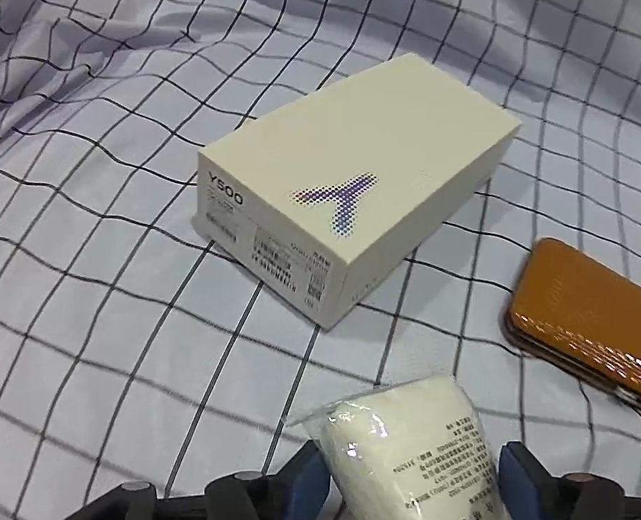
Is pixel 429,479 or is pixel 116,115 the farther one from the camera?
[a] pixel 429,479
[b] pixel 116,115
=> b
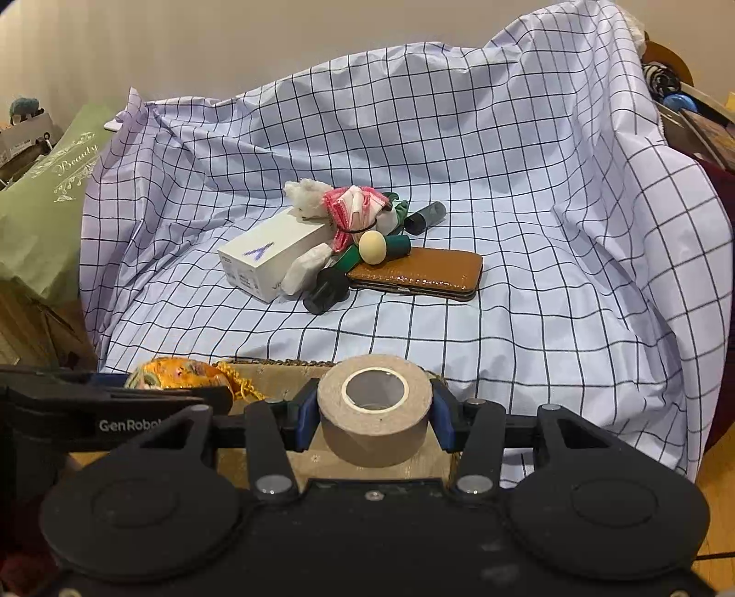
Is pixel 421,294 or is pixel 347,515 the farther one from the camera?
[a] pixel 421,294
[b] pixel 347,515
=> a
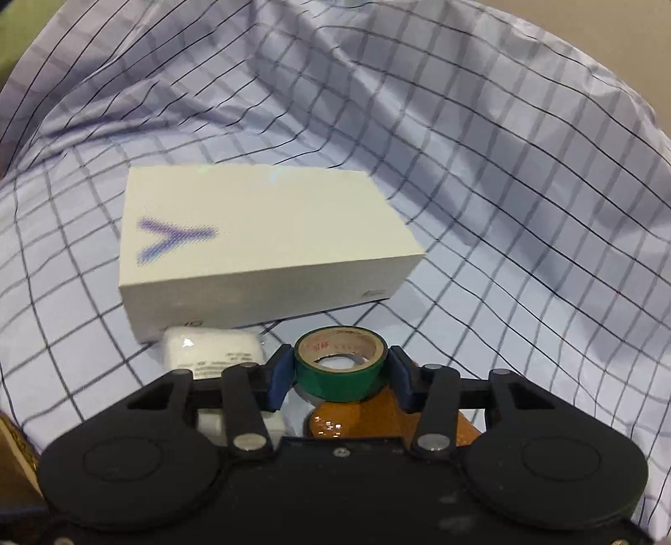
Is pixel 613,293 or is pixel 316,147 the farther one from the camera?
[a] pixel 613,293
[b] pixel 316,147
=> b
